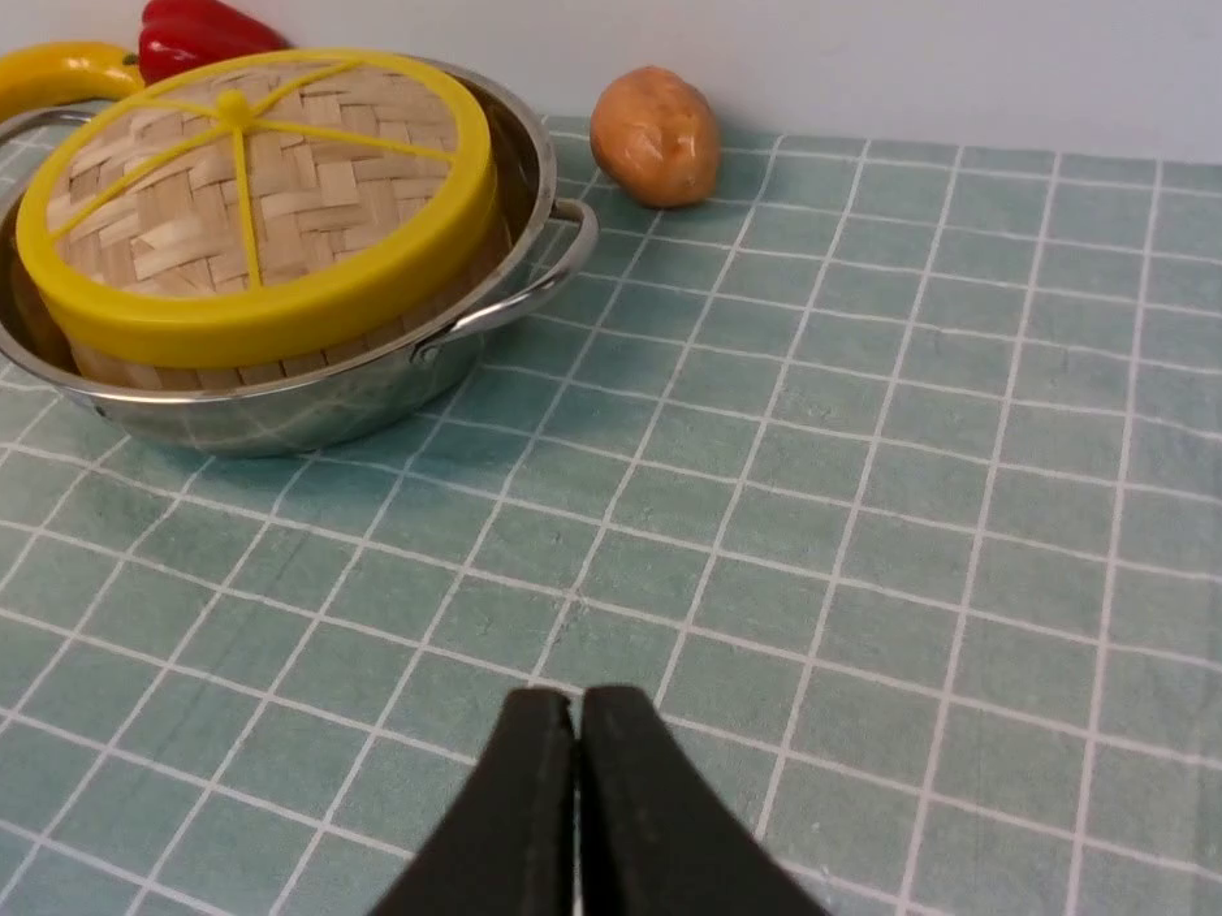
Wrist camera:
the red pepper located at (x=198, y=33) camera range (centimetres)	73.1
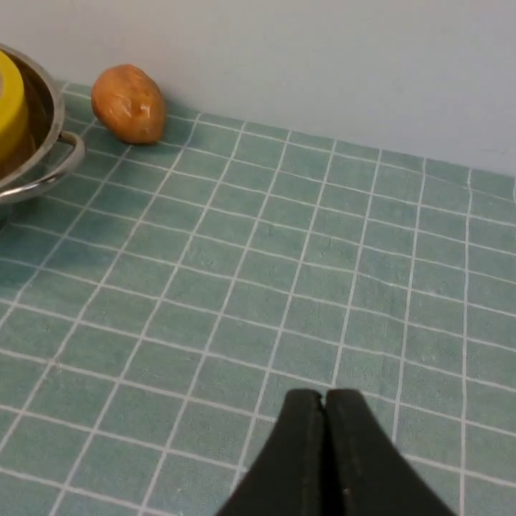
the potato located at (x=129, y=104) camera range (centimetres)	59.9
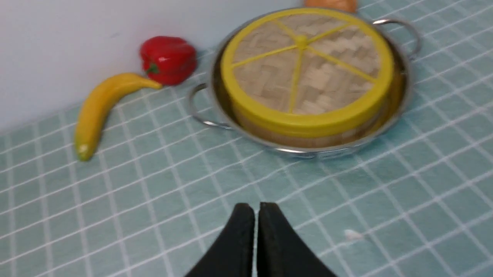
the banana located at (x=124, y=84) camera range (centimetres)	57.8
